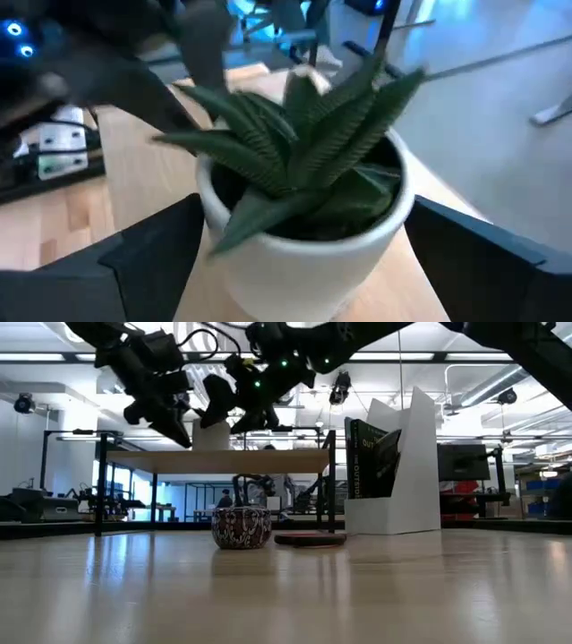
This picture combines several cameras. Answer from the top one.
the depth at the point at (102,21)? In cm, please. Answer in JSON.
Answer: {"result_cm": 10.9}
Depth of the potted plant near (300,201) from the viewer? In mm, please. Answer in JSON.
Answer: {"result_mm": 85}
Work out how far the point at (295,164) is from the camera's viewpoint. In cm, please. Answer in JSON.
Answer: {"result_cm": 8.7}
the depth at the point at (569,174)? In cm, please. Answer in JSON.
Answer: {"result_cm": 156.0}
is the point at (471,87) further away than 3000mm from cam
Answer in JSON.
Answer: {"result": false}
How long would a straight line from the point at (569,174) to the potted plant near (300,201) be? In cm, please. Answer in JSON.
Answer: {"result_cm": 213.4}
